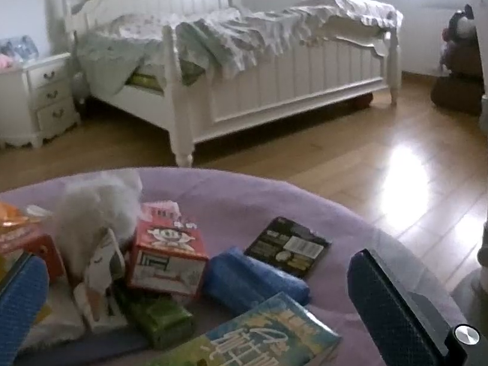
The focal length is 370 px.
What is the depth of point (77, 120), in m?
2.86
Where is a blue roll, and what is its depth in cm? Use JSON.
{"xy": [238, 282], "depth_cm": 23.7}
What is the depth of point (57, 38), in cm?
310.0
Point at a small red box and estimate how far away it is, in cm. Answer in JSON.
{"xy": [168, 255], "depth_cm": 23.2}
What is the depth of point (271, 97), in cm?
188.5
